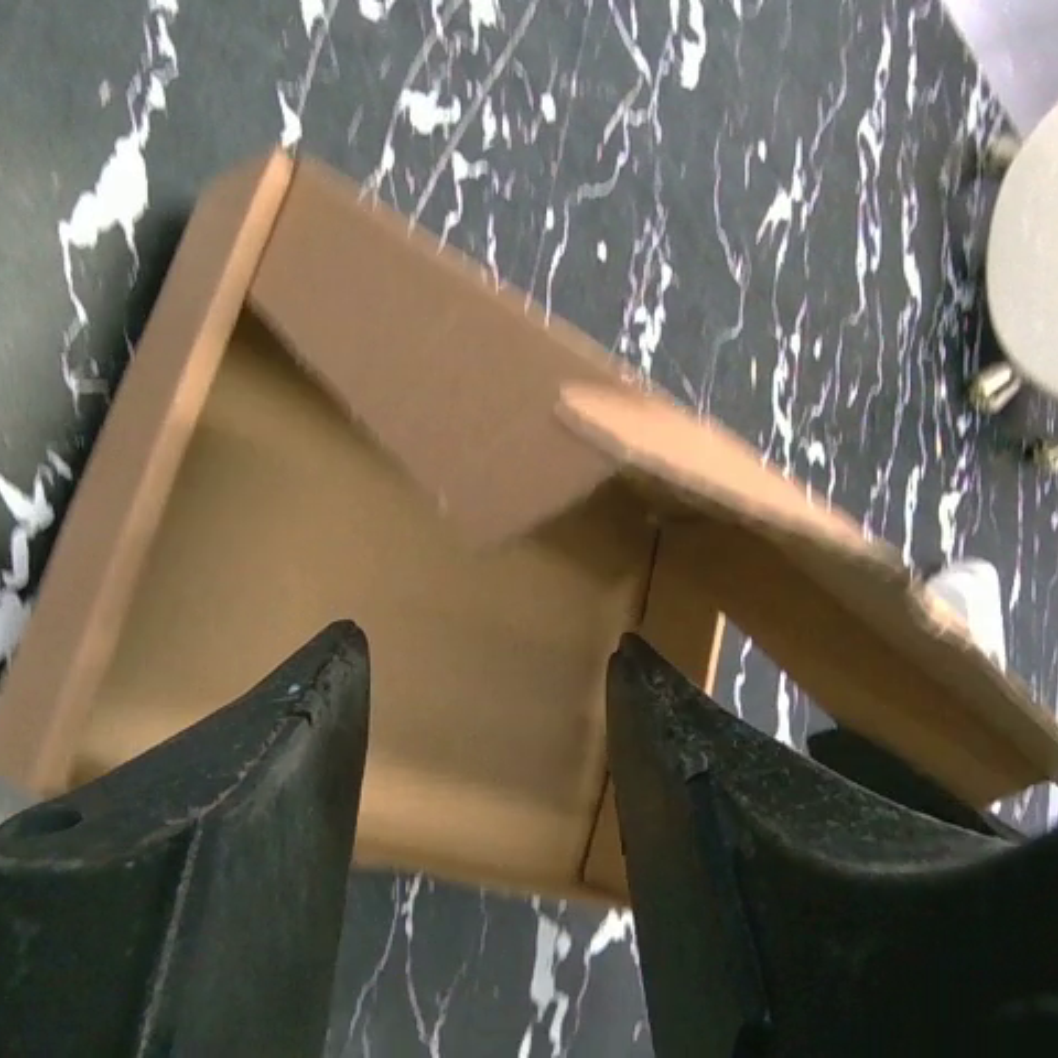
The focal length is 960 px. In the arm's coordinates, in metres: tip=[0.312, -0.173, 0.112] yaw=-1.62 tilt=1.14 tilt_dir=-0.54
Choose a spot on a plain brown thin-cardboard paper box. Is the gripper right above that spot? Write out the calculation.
Plain brown thin-cardboard paper box: at (252, 519)
Where the gripper would land: (188, 632)
Error right in the picture ≈ 0.014 m
Error up in the picture ≈ 0.026 m
Picture right, in the arm's axes = (cos(yaw), sin(yaw)) = (cos(-1.62), sin(-1.62)) = (-0.049, -0.999)
Picture up, in the arm's axes = (-sin(yaw), cos(yaw)) = (0.999, -0.049)
Move = error right × picture right + error up × picture up = 0.014 × (-0.049, -0.999) + 0.026 × (0.999, -0.049) = (0.025, -0.015) m
Target = tip + move = (0.312, -0.173) + (0.025, -0.015) = (0.337, -0.188) m
Distance to move = √(0.025² + (-0.015)²) = 0.029 m
Lined up (within 0.02 m)? 0.029 ≥ 0.02, so no
